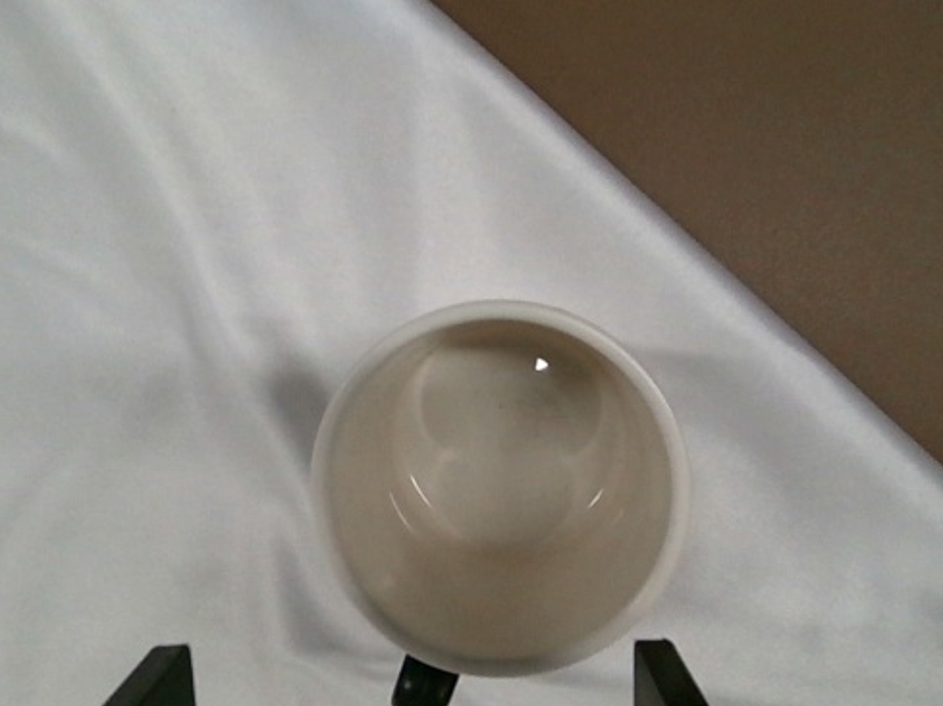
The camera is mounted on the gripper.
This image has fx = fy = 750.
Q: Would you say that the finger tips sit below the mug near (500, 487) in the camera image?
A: Yes.
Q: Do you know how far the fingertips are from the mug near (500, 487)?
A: Something like 3.4 in.
